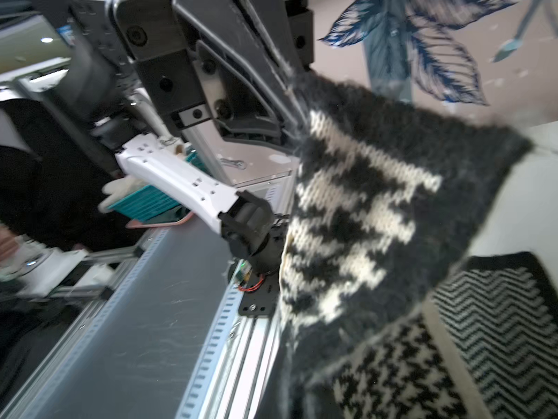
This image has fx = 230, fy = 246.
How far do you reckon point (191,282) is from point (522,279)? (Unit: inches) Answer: 22.2in
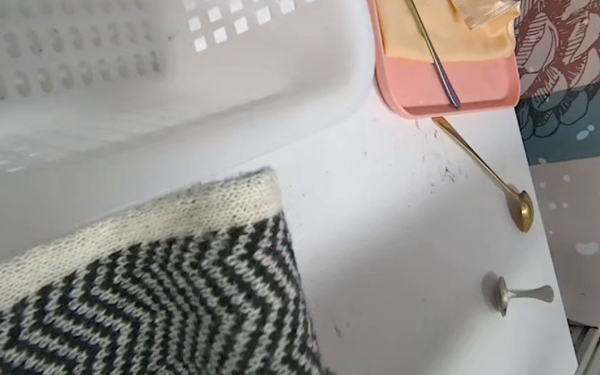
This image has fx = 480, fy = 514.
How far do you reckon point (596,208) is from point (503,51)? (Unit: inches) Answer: 9.9in
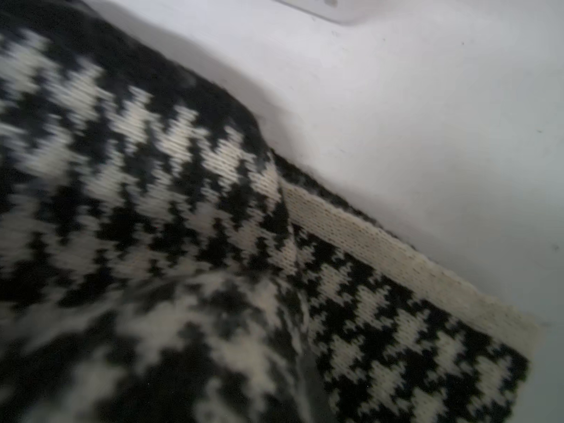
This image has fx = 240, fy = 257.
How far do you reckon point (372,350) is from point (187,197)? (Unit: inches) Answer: 4.4in
